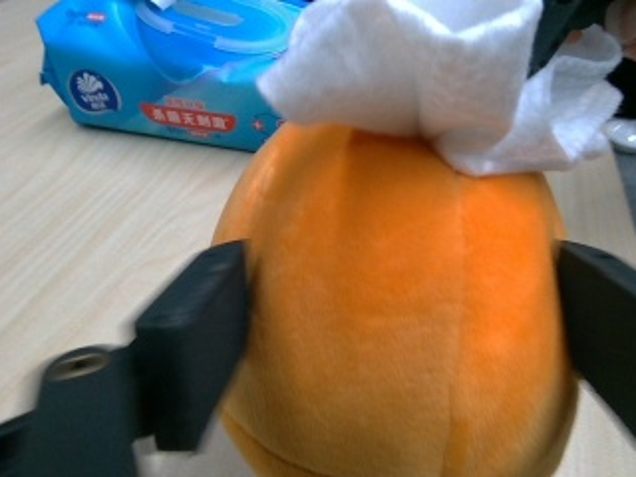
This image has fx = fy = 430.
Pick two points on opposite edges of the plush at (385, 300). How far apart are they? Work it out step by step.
Actual size ≈ 6.0 cm
Edge pixels: (251, 300), (557, 300)
Size in pixels = 557 - 251 = 306 px
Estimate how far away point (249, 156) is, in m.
0.28
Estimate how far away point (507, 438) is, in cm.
7.1
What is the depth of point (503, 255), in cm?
7.8
